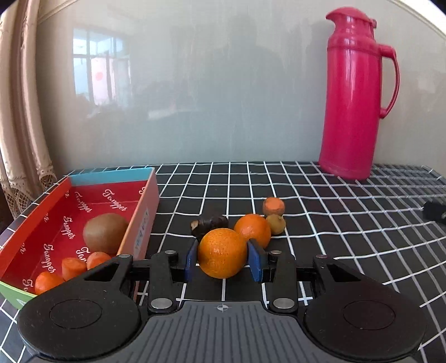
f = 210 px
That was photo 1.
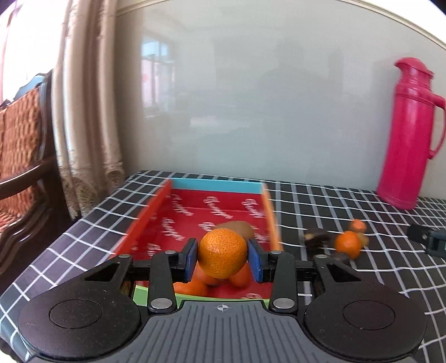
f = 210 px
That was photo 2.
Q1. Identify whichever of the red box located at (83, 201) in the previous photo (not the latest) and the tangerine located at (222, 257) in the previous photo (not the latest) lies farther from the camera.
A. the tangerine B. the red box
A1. B

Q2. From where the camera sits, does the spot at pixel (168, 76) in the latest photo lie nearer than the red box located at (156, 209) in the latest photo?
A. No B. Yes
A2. A

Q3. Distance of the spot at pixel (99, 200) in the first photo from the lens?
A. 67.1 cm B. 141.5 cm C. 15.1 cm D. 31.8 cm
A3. D

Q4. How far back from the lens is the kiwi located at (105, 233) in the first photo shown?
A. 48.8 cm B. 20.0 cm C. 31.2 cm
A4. B

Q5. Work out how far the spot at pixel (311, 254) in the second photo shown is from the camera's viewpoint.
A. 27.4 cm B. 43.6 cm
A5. A

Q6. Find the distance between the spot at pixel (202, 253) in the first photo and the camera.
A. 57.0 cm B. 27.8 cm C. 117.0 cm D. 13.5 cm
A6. D

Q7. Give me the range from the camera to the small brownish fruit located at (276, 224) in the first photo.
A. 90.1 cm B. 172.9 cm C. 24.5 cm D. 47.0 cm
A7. C

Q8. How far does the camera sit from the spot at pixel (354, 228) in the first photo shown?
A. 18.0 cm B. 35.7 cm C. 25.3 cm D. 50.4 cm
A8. C

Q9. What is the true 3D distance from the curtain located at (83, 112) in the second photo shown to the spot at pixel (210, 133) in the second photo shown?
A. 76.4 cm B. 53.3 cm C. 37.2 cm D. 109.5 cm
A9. C

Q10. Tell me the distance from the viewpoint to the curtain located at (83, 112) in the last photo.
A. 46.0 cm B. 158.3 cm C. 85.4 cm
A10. A

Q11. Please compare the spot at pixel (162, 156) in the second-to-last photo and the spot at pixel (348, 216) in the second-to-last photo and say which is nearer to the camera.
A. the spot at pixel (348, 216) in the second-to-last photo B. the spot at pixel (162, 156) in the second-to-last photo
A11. A

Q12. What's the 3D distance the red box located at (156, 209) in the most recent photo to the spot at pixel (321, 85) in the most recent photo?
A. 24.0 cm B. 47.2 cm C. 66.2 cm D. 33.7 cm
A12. B

